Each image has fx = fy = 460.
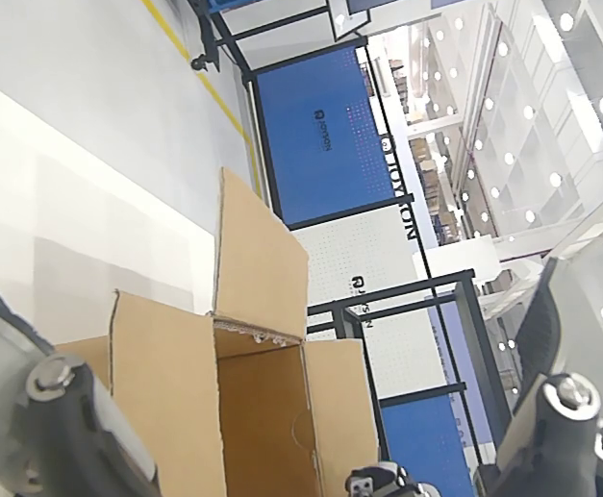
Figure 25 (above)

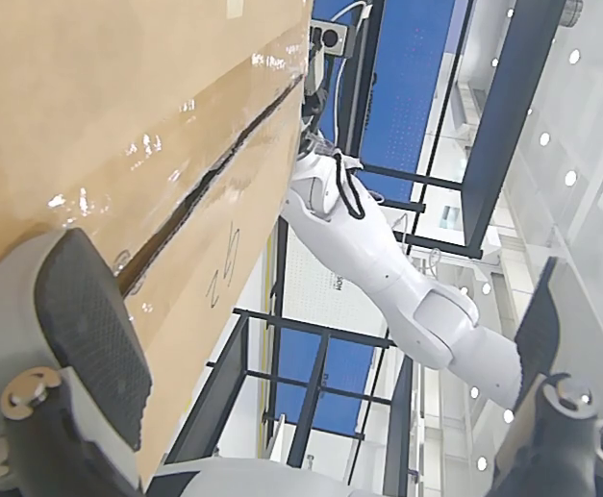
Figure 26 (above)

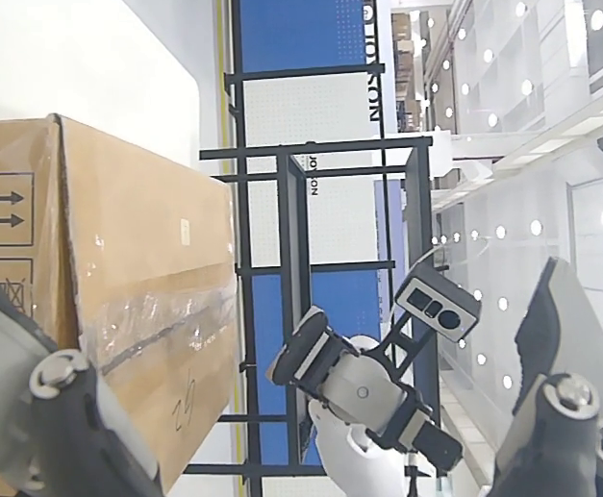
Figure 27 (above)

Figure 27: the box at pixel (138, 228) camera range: 0.28 m.
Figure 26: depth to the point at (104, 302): 0.10 m.
